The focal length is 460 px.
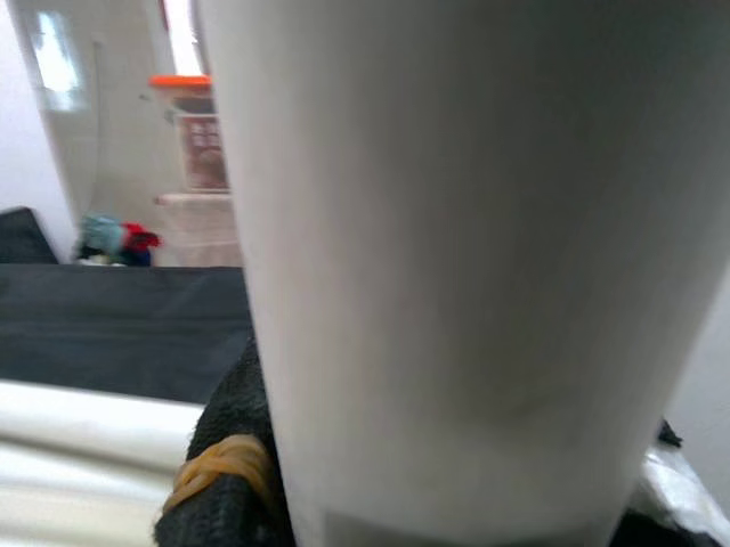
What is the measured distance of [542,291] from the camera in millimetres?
45

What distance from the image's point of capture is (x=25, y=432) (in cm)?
27.5

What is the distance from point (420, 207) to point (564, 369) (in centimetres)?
2.4

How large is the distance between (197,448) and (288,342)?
2.5 centimetres

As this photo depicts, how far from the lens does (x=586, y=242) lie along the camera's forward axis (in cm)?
4.3

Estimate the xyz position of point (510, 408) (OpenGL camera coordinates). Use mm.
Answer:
(16, -16, -52)

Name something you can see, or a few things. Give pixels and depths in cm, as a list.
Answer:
- table leg (455, 261): 4.5 cm

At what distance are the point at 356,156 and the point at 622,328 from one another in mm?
33

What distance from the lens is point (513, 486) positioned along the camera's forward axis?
0.189 ft

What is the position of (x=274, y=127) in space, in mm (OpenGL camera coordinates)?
(-9, 14, -46)

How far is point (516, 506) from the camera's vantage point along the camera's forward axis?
0.060 metres

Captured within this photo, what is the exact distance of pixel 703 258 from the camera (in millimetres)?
47

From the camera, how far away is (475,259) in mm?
44

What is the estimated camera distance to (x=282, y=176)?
4.8 cm

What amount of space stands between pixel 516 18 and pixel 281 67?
0.021m
